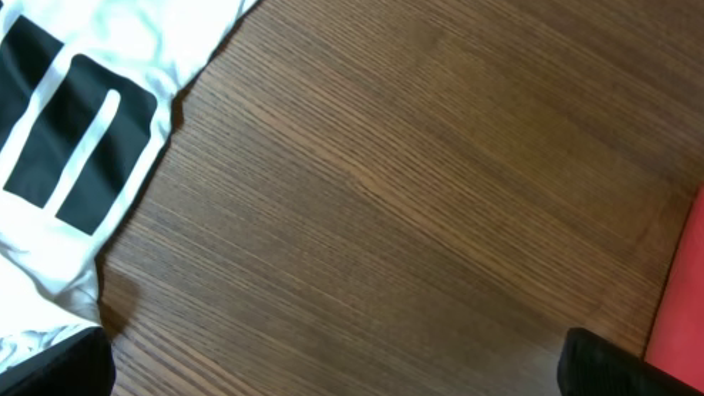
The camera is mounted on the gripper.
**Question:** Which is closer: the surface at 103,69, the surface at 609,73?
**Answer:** the surface at 103,69

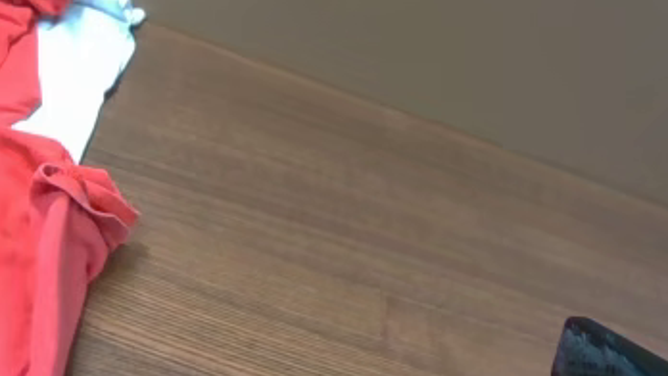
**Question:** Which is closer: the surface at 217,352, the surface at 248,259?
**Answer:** the surface at 217,352

